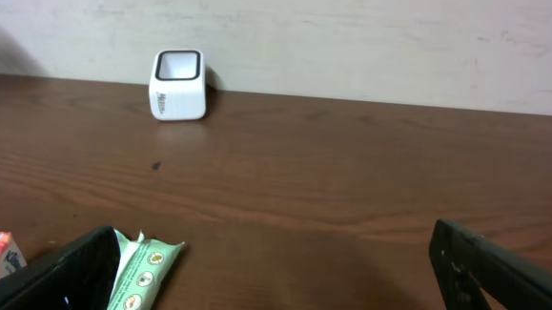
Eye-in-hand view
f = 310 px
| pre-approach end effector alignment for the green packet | left by 10 cm, down by 12 cm |
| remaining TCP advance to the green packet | 12 cm |
